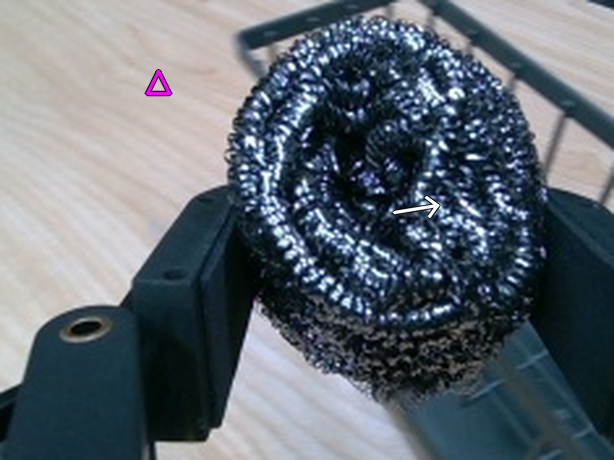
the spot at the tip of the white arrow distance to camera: 0.08 m
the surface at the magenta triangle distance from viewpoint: 0.38 m
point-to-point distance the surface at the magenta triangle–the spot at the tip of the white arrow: 0.34 m
